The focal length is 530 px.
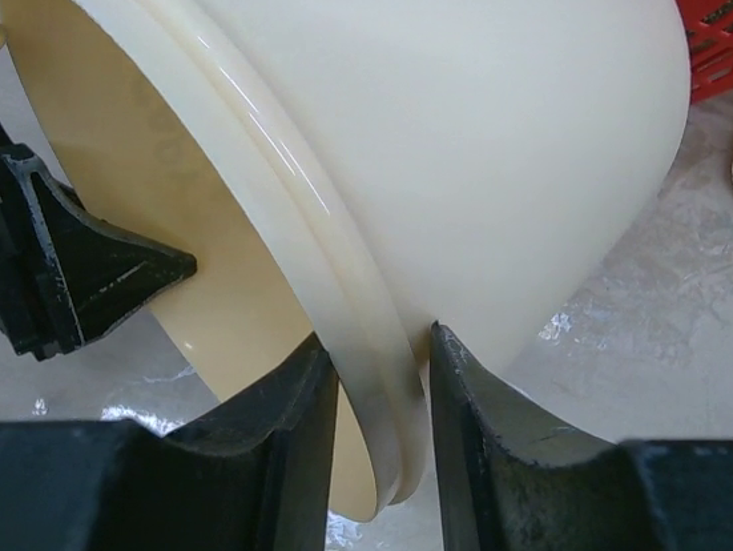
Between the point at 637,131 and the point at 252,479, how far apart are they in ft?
0.597

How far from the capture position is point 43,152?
0.388m

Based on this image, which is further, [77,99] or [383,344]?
[77,99]

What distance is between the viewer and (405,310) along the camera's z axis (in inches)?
5.50

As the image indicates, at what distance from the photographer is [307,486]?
0.088 metres

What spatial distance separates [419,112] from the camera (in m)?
0.132

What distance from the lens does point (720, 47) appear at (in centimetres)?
31.8

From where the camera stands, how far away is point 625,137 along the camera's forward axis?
0.581 feet

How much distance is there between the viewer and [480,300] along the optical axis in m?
0.156

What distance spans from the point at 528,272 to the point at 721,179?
1.207 feet

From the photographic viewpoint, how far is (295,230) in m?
0.114

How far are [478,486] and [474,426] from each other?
0.42 inches

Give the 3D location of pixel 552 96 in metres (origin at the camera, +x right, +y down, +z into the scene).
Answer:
(0.055, -0.053, 0.153)

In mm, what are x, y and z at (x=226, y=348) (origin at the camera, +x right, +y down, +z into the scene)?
(-81, 42, 308)

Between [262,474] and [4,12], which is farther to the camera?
[4,12]

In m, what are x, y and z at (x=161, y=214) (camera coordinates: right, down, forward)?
(-0.113, -0.033, 0.293)

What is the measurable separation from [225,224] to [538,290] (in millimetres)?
191

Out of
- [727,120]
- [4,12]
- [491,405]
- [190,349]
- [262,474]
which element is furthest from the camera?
[727,120]

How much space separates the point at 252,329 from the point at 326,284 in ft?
0.654

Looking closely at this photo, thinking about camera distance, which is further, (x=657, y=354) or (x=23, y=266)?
(x=657, y=354)

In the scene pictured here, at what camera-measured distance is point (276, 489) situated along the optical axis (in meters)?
0.066

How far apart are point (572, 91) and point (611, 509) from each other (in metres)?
0.150

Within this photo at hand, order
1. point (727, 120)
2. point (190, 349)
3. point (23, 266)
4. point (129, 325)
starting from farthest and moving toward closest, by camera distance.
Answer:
point (727, 120), point (129, 325), point (190, 349), point (23, 266)
